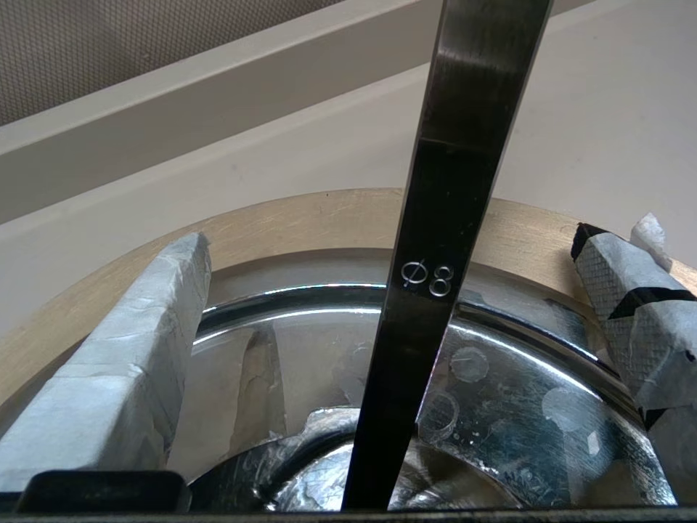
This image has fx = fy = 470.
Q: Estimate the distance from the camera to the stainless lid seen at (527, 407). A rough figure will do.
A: Around 119 millimetres.
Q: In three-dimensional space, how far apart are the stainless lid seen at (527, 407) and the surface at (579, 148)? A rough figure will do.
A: Around 97 millimetres.
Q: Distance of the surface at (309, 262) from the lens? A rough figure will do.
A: Around 146 millimetres.
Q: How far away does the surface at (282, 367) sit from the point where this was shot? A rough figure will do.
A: Around 135 millimetres.
